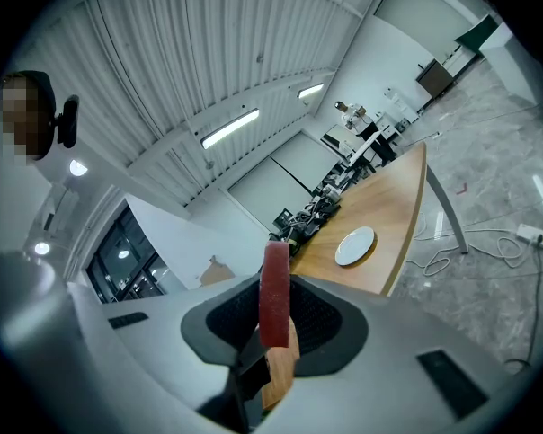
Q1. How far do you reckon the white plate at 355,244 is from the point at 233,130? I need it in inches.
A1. 97.4 inches

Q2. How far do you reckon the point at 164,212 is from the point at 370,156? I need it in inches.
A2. 235.6 inches

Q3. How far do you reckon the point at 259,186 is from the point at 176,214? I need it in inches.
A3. 89.3 inches

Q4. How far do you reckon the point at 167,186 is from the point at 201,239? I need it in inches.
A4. 60.6 inches

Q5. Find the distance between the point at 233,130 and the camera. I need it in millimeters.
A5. 2055 millimeters

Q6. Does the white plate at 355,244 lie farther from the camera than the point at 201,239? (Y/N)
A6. N

